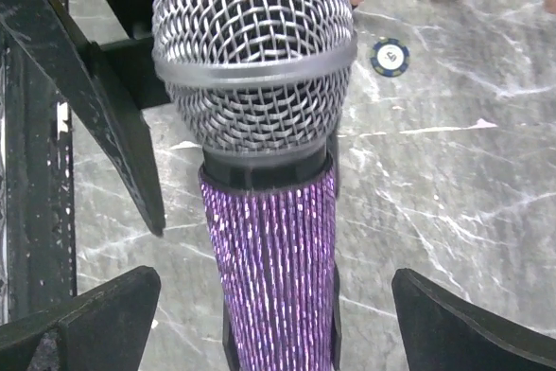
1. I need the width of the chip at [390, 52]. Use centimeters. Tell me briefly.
Around 3.9 cm across.
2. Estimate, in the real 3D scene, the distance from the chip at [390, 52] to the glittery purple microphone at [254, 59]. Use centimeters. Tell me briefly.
About 37.4 cm.
